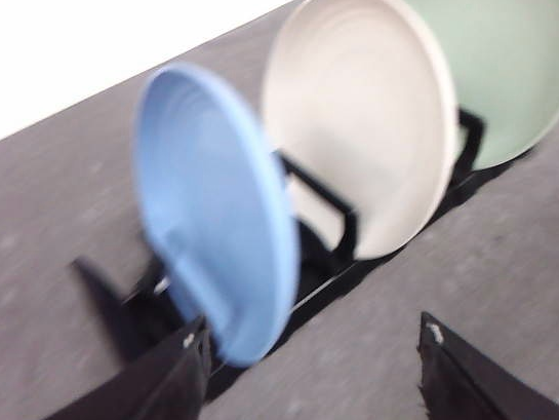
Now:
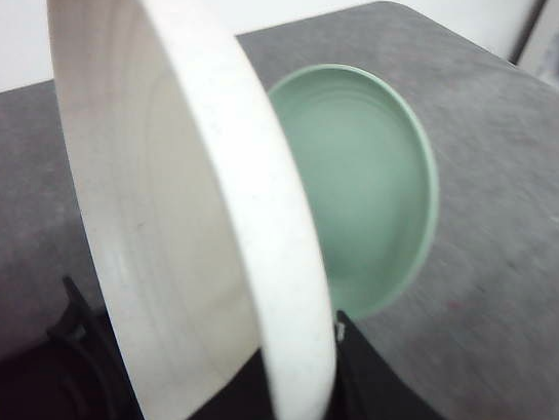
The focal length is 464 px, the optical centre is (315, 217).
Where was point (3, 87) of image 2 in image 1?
[166, 59]
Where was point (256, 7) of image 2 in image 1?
out of view
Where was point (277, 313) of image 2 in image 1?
moved
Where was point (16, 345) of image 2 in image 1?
hidden
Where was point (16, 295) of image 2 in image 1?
hidden
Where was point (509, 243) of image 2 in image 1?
out of view
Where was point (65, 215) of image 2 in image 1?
hidden
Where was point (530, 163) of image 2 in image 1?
out of view
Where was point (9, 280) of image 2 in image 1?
hidden
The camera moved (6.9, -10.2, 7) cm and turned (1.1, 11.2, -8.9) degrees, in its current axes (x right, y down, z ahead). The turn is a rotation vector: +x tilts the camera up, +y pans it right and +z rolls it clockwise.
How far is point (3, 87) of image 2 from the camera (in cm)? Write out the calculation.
In image 1: (166, 59)
Lens distortion: small
With the camera's turn undone = (166, 59) rotated by (-1.1, -11.2, 8.9) degrees = (88, 26)
Shift in x = 88 - 3 = 85 px
Pixels from centre = 88 - 315 = -227 px
Depth = (focal length * move right - pixels from centre * move ahead) / shift = (464 * 6.9 - (-227) * 7) / 85 = (3201.6 - (-1589)) / 85 = 4790.6 / 85 = 56.4 cm
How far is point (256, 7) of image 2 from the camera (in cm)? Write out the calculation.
In image 1: out of view, so can't triangulate
Depth: about 74.8 cm
